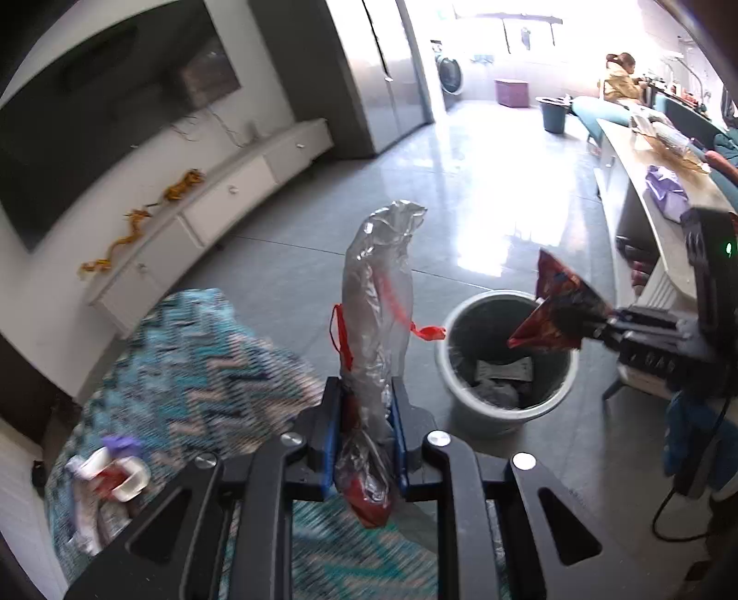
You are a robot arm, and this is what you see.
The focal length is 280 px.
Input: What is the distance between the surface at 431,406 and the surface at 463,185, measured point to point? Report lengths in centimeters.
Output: 113.3
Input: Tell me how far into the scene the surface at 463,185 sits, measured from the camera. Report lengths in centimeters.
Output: 128.9
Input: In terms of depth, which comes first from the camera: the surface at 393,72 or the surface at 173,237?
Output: surface at 173,237
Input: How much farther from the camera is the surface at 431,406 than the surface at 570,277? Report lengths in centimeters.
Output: 49.8
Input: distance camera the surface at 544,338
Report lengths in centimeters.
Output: 18.2
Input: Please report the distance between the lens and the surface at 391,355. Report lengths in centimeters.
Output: 10.6
